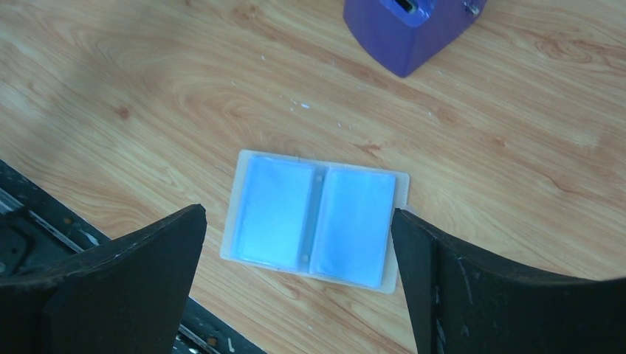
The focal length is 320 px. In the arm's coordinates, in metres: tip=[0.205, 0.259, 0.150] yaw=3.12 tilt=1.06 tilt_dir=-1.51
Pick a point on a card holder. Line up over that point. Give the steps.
Card holder: pixel (311, 206)
Spot straight below the gripper: (326, 222)
Offset right in the image ≈ -0.013 m
Offset up in the image ≈ 0.014 m
Image right, in the arm's axes = (cos(yaw), sin(yaw)) = (cos(3.12), sin(3.12)) = (-1.000, 0.022)
Image up, in the arm's axes = (-sin(yaw), cos(yaw)) = (-0.022, -1.000)
Move = offset right × image right + offset up × image up = -0.013 × (-1.000, 0.022) + 0.014 × (-0.022, -1.000) = (0.013, -0.014) m
New position = tip + move = (0.205, 0.259) + (0.013, -0.014) = (0.218, 0.245) m
Length of the move = √(0.013² + (-0.014)²) = 0.019 m
Already lined up (within 0.02 m)? 0.019 < 0.02, so yes
